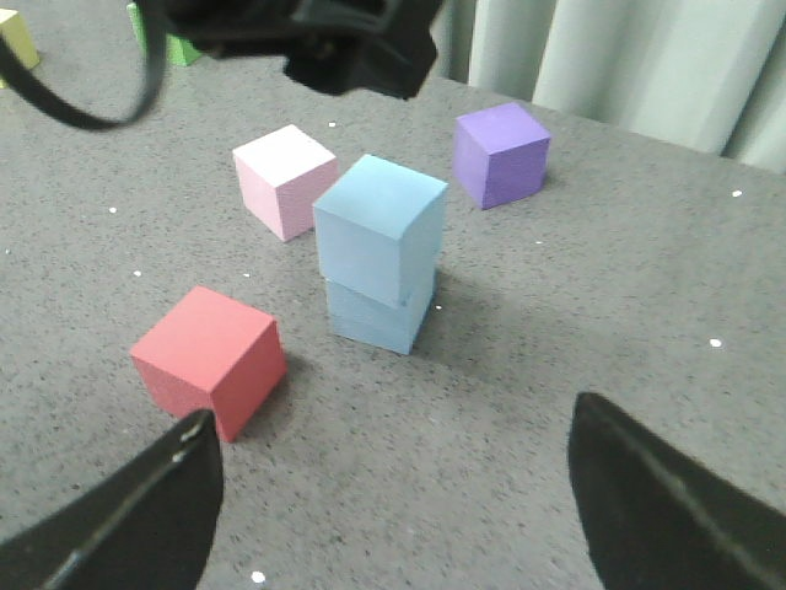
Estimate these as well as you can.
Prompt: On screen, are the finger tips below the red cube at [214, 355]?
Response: yes

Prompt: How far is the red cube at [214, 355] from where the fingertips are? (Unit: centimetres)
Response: 25.7

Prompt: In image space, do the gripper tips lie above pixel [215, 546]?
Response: yes

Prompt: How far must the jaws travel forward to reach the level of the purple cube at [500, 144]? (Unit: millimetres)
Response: 406

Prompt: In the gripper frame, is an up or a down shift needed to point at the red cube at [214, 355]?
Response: down

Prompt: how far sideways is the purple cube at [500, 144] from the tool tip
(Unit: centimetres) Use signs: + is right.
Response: 8.5

